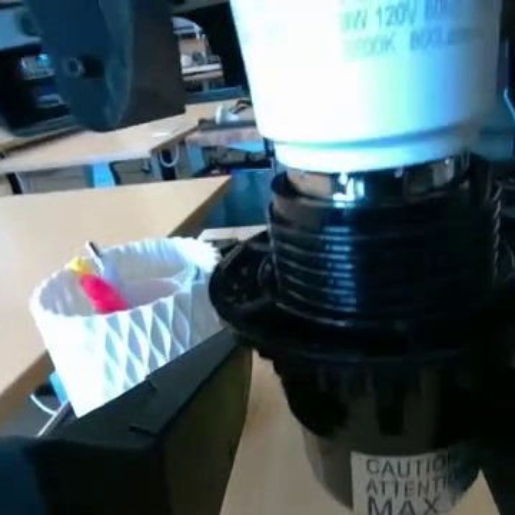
distance camera the black socket seen at (389, 356)
Use cm. Return JSON.
=> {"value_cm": 6.8}
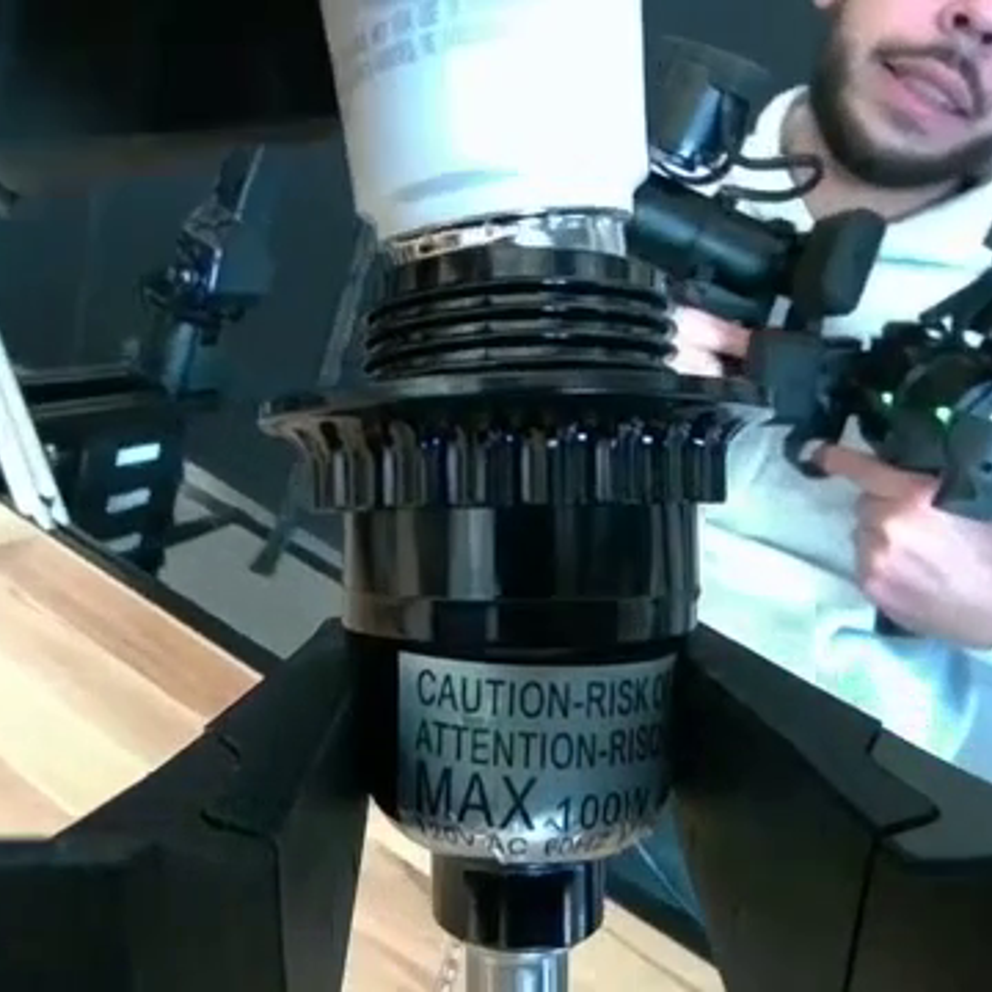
distance camera the black socket seen at (516, 555)
Use cm. Return JSON.
=> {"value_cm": 8.1}
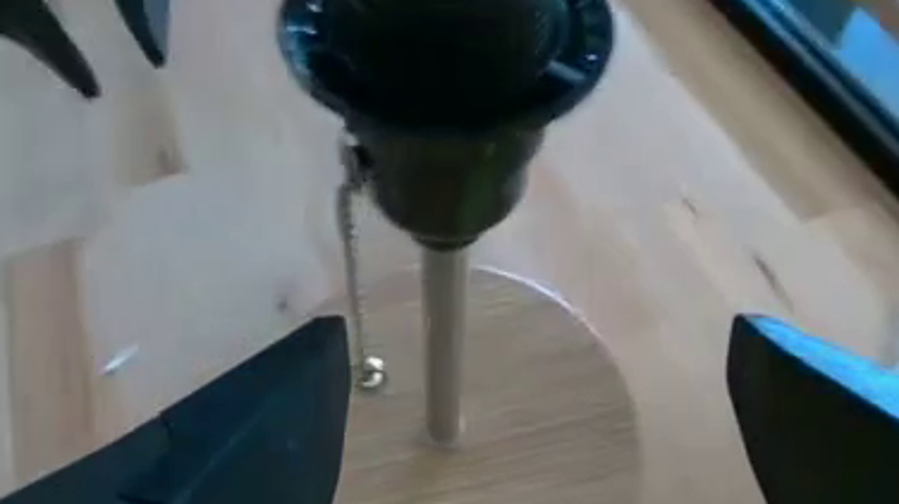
distance camera the black socket seen at (448, 22)
Use cm. Return JSON.
=> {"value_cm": 11.2}
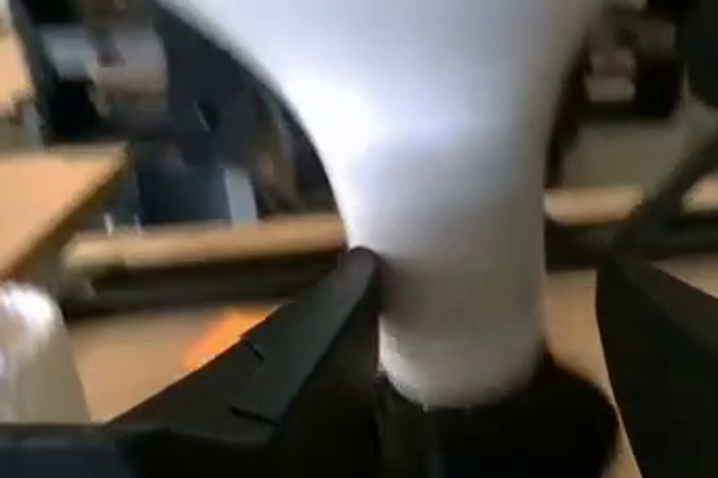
distance camera the black socket seen at (487, 432)
Use cm. Return JSON.
=> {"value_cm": 12.0}
